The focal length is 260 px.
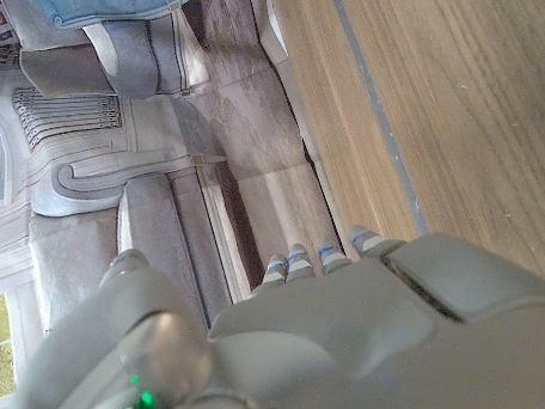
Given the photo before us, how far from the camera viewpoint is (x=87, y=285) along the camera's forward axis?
41.2 cm

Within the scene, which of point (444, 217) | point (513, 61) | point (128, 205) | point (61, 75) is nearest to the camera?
point (513, 61)

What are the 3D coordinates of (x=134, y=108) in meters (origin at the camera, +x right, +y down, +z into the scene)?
(-0.290, -0.184, 0.540)

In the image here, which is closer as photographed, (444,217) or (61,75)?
(444,217)

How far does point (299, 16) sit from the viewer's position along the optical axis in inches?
18.64

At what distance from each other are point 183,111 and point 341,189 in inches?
14.35

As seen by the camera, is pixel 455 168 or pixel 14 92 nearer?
pixel 455 168

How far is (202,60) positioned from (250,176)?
281 millimetres

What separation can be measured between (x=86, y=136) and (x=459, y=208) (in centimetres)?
56.6

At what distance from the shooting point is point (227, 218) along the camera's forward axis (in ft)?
1.545

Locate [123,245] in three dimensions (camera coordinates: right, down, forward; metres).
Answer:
(-0.254, 0.065, 0.426)

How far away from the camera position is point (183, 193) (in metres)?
0.467

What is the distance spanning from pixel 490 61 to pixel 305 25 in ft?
1.153

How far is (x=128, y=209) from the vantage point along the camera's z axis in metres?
0.440

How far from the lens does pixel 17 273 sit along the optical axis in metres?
0.420

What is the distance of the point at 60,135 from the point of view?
0.462m

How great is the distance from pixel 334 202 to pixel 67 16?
68.4 cm

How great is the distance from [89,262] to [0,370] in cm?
22.0

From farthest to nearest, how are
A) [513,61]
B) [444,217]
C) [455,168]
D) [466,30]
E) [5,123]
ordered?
1. [5,123]
2. [444,217]
3. [455,168]
4. [466,30]
5. [513,61]

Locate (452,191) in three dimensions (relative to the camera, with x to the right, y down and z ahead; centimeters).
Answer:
(14.0, -0.8, 22.3)

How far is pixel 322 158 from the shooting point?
0.548 metres

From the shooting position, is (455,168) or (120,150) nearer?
(455,168)

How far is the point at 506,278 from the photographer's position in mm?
62
